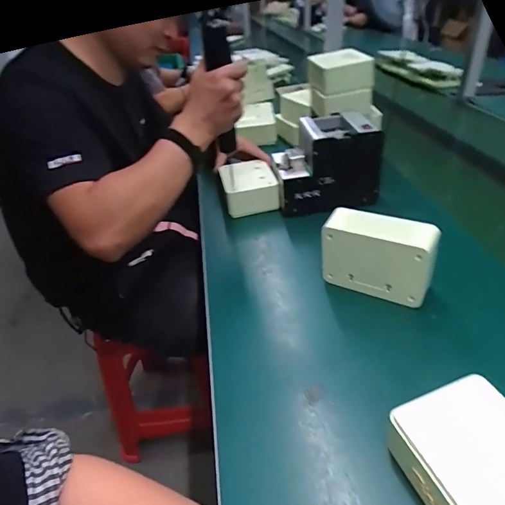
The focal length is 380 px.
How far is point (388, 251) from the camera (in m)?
0.506
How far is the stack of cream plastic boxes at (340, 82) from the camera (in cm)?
84.2
